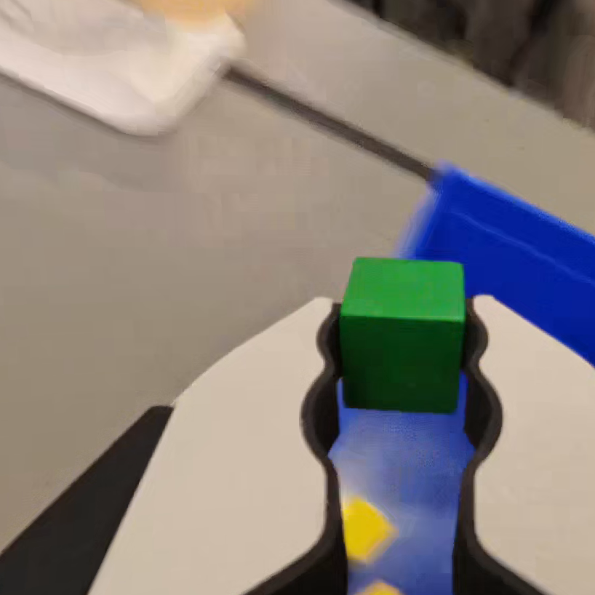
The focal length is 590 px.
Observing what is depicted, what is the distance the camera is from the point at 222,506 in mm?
77

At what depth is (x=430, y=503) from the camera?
1.075ft

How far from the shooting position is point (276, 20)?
1.830 ft

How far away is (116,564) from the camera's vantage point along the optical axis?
7.1cm

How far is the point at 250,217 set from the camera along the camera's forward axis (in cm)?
42.6

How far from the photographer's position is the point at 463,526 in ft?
0.225

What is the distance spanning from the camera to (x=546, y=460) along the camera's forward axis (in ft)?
0.250

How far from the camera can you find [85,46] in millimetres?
480

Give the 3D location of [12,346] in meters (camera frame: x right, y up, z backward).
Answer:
(-0.145, -0.030, -0.344)

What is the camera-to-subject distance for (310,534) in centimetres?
7.1
